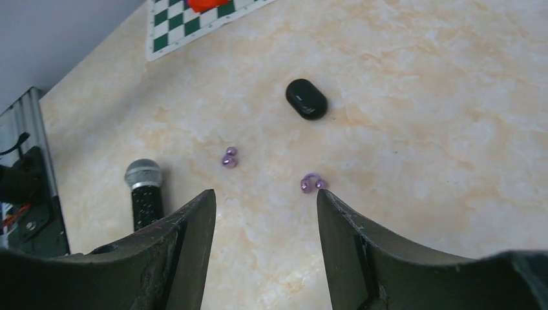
Question: How far must I translate sideways so my jaws align with the mic located at <143, 174>?
Answer: Left: 176 mm.

Question: how far forward along the approach axis is the black oval pod located at <307, 100> relative to the finger tips
Answer: Around 203 mm.

Question: How far does the hand need to go straight ahead to be even with the mic located at <143, 174>?
Answer: Around 150 mm.

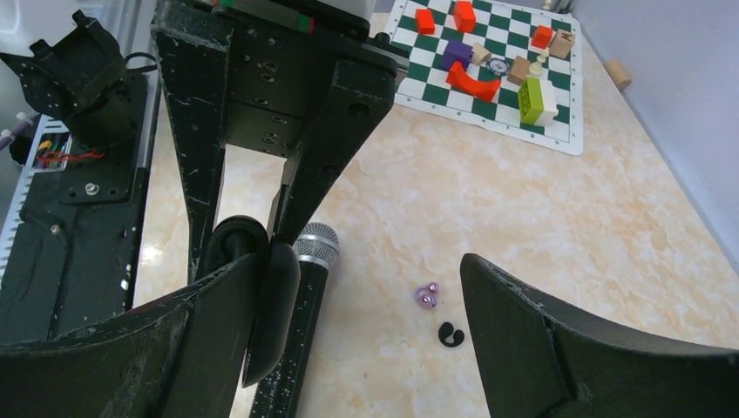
Question: How far must I translate sideways so my jaws align with the microphone located at <316, 243>?
Answer: Left: 48 mm.

Question: how far forward along the approach axis is the microphone located at <316, 243> relative to the finger tips
Answer: Around 137 mm.

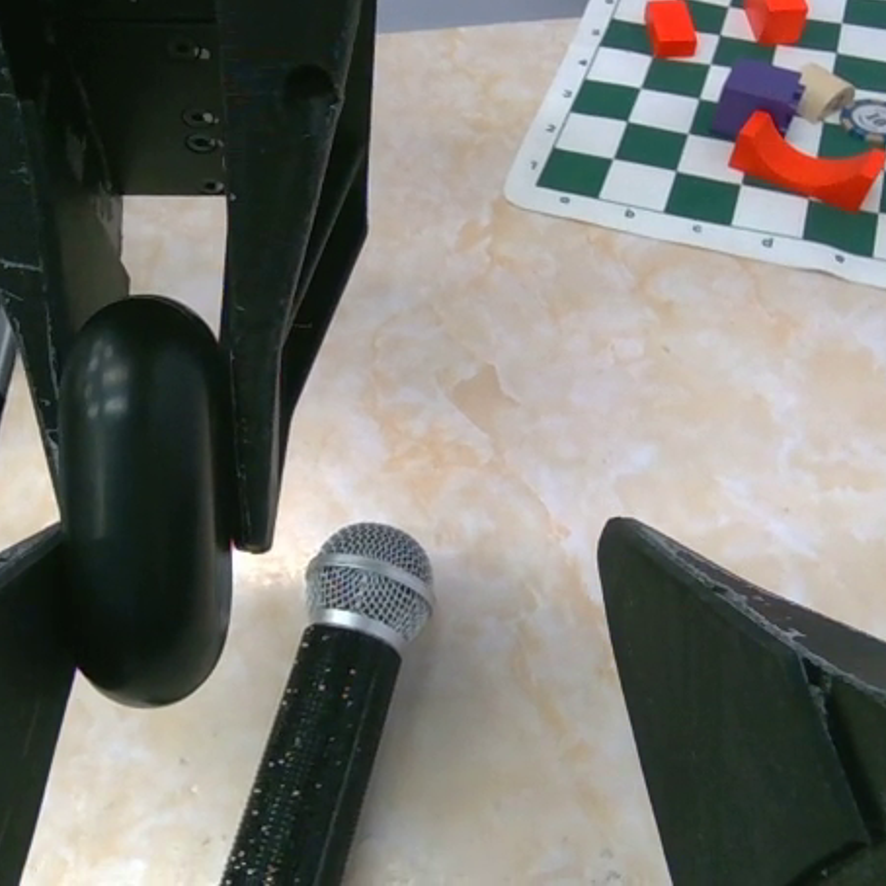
Question: How far must I translate sideways so my jaws align with the microphone located at <371, 568>?
Answer: Right: 5 mm.

Question: how far forward along the approach axis is the microphone located at <371, 568> relative to the finger tips
Answer: Around 80 mm.

